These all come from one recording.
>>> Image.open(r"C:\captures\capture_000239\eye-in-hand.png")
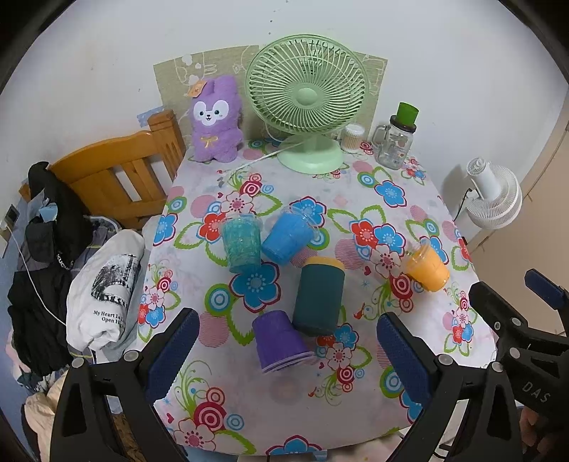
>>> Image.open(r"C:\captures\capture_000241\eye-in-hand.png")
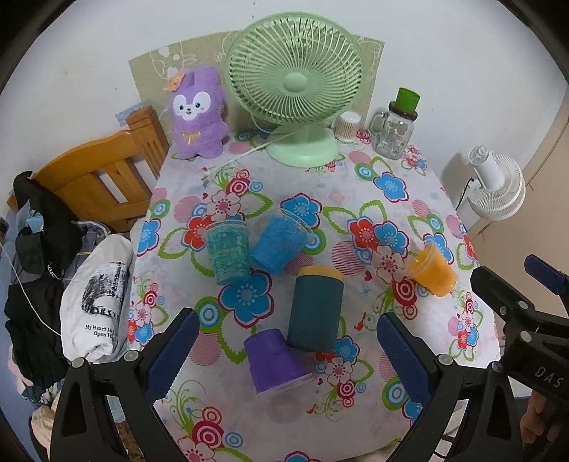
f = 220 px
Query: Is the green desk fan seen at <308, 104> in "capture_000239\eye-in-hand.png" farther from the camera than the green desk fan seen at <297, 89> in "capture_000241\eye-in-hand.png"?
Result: Yep.
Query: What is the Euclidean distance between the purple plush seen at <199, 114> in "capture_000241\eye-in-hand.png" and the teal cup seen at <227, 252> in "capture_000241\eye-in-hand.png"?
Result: 0.320 m.
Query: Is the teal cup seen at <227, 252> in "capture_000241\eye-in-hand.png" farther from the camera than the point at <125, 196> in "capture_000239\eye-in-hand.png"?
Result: Nope.
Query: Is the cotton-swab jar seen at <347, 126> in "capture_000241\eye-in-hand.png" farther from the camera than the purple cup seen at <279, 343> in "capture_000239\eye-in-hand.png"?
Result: Yep.
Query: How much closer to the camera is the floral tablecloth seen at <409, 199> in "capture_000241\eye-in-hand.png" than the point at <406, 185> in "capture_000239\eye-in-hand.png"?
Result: 0.079 m.
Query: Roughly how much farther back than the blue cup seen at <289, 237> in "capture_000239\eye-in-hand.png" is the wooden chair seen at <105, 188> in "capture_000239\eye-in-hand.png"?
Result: 0.247 m.
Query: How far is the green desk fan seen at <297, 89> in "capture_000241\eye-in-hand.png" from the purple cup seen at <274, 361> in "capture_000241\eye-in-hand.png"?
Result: 0.362 m.
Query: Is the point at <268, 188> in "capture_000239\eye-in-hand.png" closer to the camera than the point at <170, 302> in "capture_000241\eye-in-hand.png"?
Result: Nope.
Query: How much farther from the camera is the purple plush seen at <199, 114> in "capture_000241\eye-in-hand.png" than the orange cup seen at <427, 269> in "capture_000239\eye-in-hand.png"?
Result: 0.062 m.
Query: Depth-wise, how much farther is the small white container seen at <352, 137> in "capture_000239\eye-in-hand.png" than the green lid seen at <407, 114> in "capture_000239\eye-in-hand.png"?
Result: 0.120 m.
